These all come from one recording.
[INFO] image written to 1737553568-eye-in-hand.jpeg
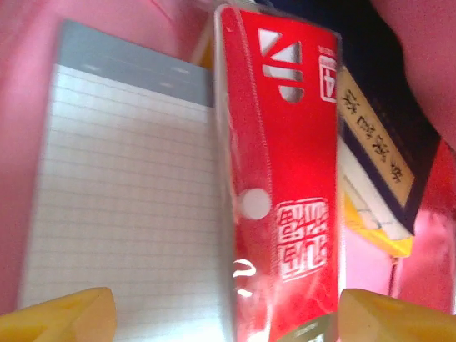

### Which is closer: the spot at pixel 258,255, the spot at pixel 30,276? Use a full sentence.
In the comparison between the spot at pixel 258,255 and the spot at pixel 30,276, the closer to the camera is the spot at pixel 30,276.

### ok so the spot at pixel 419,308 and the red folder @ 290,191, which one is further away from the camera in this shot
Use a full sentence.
Of the spot at pixel 419,308 and the red folder @ 290,191, the more distant from the viewpoint is the red folder @ 290,191.

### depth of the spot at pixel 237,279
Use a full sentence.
The spot at pixel 237,279 appears at a camera distance of 5.4 inches.

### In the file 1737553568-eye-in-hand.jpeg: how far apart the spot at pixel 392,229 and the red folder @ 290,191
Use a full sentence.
A string stretched from the spot at pixel 392,229 to the red folder @ 290,191 would measure 3.9 inches.

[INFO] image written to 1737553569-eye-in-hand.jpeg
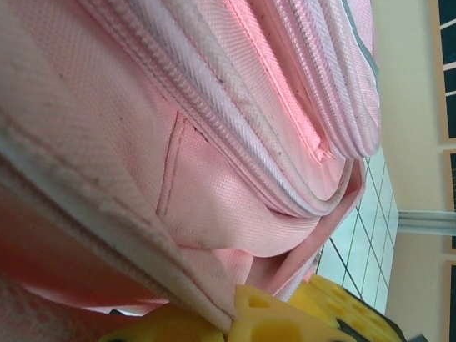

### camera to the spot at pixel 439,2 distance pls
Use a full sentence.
Relative to the camera, the spot at pixel 439,2 sits at a depth of 18.8 inches.

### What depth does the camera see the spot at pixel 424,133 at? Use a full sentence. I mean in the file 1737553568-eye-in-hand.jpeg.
The estimated depth of the spot at pixel 424,133 from the camera is 9.7 inches.

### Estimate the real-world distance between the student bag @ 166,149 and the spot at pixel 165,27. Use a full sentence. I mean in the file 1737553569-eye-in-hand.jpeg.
Measured point to point, the student bag @ 166,149 and the spot at pixel 165,27 are 1.2 inches apart.

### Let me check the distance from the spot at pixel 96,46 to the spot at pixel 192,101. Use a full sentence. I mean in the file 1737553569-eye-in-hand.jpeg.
The spot at pixel 192,101 lies at a distance from the spot at pixel 96,46 of about 1.0 inches.

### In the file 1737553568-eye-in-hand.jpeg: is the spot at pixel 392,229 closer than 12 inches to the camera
yes

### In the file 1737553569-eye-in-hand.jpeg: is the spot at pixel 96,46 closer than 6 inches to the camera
yes

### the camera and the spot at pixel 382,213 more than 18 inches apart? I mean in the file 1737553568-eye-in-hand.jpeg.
no

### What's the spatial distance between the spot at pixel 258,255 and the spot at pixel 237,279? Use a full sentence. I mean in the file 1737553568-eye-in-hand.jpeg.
The distance from the spot at pixel 258,255 to the spot at pixel 237,279 is 0.5 inches.

